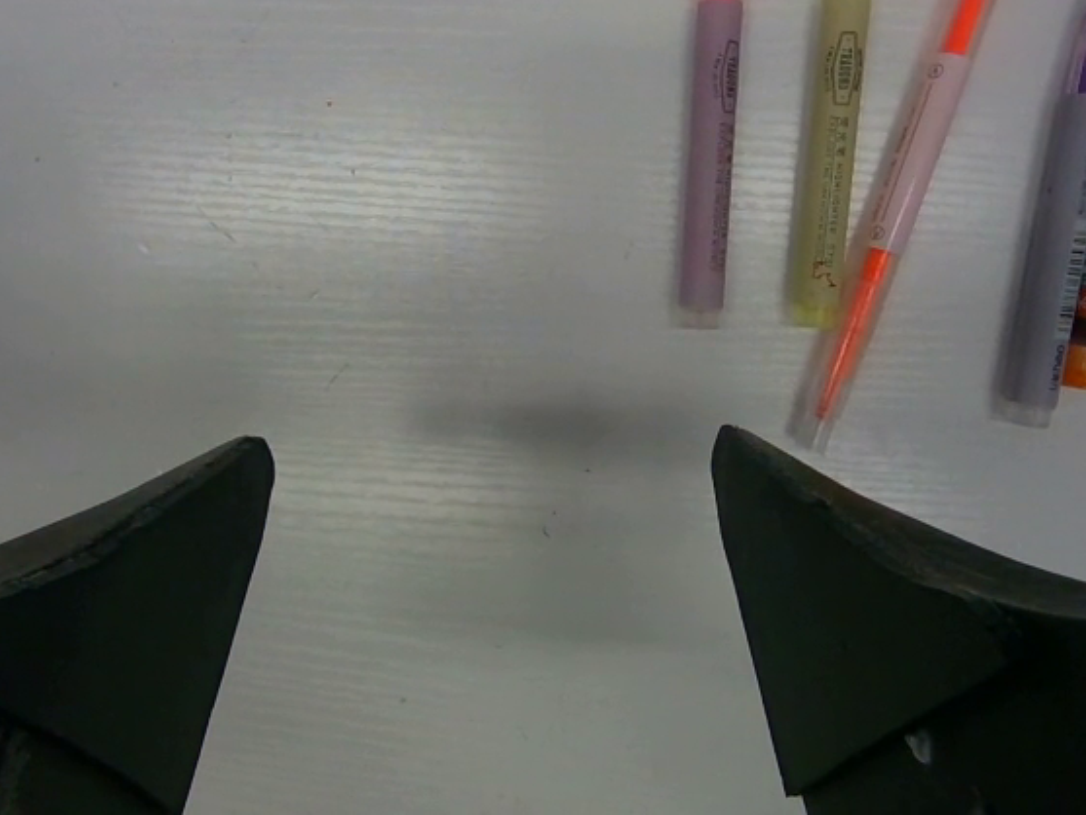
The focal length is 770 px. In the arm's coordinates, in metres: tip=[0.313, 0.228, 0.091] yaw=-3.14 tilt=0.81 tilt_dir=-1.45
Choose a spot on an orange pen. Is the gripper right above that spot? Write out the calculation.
Orange pen: at (923, 137)
Where the gripper would land: (526, 406)
Error right in the picture: about 0.100 m
Error up in the picture: about 0.069 m
Picture right, in the arm's axes = (cos(yaw), sin(yaw)) = (cos(-3.14), sin(-3.14)) = (-1.000, -0.002)
Picture up, in the arm's axes = (-sin(yaw), cos(yaw)) = (0.002, -1.000)
Move = error right * picture right + error up * picture up = 0.100 * (-1.000, -0.002) + 0.069 * (0.002, -1.000) = (-0.100, -0.069) m
Target = tip + move = (0.313, 0.228) + (-0.100, -0.069) = (0.213, 0.159) m
Length of the move = sqrt((-0.100)^2 + (-0.069)^2) = 0.121 m
Lined up (within 0.02 m)? 0.121 >= 0.02, so no
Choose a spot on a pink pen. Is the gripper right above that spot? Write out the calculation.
Pink pen: at (718, 24)
Where the gripper would land: (526, 406)
Error right in the picture: about 0.049 m
Error up in the picture: about 0.096 m
Picture right, in the arm's axes = (cos(yaw), sin(yaw)) = (cos(-3.14), sin(-3.14)) = (-1.000, -0.002)
Picture up, in the arm's axes = (-sin(yaw), cos(yaw)) = (0.002, -1.000)
Move = error right * picture right + error up * picture up = 0.049 * (-1.000, -0.002) + 0.096 * (0.002, -1.000) = (-0.049, -0.096) m
Target = tip + move = (0.313, 0.228) + (-0.049, -0.096) = (0.264, 0.132) m
Length of the move = sqrt((-0.049)^2 + (-0.096)^2) = 0.108 m
Lined up (within 0.02 m)? 0.108 >= 0.02, so no
